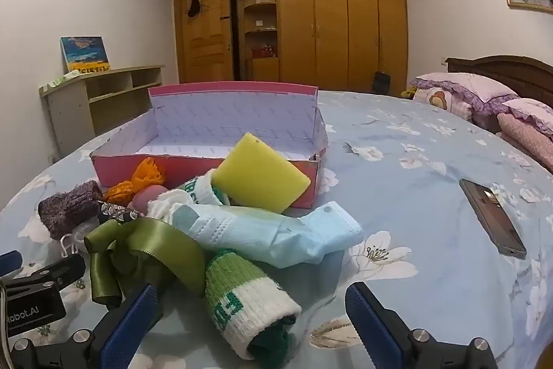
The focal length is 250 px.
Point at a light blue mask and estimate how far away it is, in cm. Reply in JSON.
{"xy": [275, 235], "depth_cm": 14.7}
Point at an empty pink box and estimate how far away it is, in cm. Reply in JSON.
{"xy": [116, 169], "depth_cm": 25.9}
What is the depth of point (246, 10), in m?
2.401
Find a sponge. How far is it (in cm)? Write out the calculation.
Location: (260, 177)
Edges: (227, 155), (291, 204)
Span in the image = sqrt((291 - 227)**2 + (204 - 155)**2) = 81 px
Physical span ~ 6.4 cm
Distance from the camera = focal length * physical span / span in the image = 250 * 6.4 / 81 = 19.8 cm
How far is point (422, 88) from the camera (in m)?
1.144
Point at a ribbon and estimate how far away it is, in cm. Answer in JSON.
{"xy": [144, 250], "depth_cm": 10.9}
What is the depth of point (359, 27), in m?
2.030
